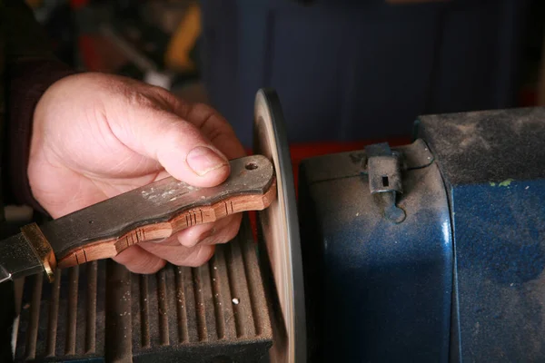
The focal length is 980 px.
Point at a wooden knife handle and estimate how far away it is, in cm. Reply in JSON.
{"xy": [158, 211], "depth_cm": 45.7}
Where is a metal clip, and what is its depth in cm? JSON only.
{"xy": [385, 180], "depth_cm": 47.1}
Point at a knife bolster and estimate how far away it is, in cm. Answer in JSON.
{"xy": [40, 249], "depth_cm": 44.8}
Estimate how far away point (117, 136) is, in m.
0.516
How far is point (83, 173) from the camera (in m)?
0.559
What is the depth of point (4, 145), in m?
0.557
